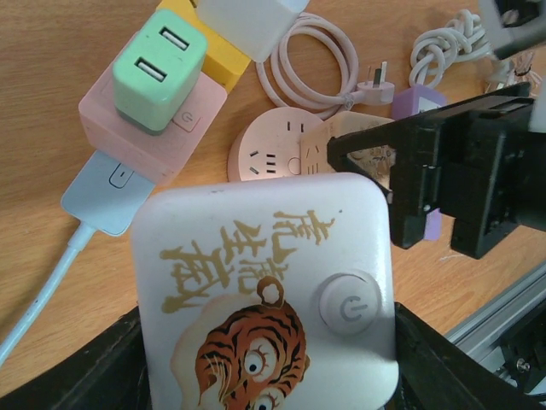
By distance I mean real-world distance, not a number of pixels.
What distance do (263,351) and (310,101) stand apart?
27.3cm

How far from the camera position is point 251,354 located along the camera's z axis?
0.07m

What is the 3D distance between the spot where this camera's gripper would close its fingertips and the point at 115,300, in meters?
0.18

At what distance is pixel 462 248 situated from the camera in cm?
15.4

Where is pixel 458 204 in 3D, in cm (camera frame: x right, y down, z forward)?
(8.5, 0.1, 15.0)

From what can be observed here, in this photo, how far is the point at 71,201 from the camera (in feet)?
0.68

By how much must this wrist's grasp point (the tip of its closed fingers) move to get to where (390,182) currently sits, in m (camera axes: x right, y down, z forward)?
(0.059, -0.044, 0.071)

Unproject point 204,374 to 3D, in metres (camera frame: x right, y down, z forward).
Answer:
(-0.014, 0.035, 0.068)

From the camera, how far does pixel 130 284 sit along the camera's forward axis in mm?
241

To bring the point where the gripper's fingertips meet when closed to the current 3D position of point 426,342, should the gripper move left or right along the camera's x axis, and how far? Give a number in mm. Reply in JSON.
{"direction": "right", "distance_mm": 31}

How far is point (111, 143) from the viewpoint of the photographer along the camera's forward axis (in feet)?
0.61

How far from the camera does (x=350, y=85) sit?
33.0 centimetres

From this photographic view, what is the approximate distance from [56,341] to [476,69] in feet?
1.75

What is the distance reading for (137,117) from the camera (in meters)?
0.16

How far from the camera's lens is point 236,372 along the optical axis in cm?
6.9

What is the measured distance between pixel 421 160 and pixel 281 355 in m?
0.11

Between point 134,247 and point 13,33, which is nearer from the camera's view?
point 134,247

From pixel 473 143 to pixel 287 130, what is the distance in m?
0.16

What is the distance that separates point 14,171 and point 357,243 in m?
0.24

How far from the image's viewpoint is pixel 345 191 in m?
0.07

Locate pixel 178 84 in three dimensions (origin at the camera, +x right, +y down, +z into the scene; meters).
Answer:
(-0.038, -0.049, 0.139)

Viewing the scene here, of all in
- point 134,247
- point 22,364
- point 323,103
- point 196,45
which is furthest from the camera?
point 323,103

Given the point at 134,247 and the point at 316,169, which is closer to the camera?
the point at 134,247

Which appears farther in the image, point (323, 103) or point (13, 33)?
point (323, 103)

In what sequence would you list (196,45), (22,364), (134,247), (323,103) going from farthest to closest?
1. (323,103)
2. (22,364)
3. (196,45)
4. (134,247)

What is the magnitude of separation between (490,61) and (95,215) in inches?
20.07

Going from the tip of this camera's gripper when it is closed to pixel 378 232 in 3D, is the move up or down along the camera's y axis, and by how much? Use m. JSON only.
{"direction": "up", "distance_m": 0.027}
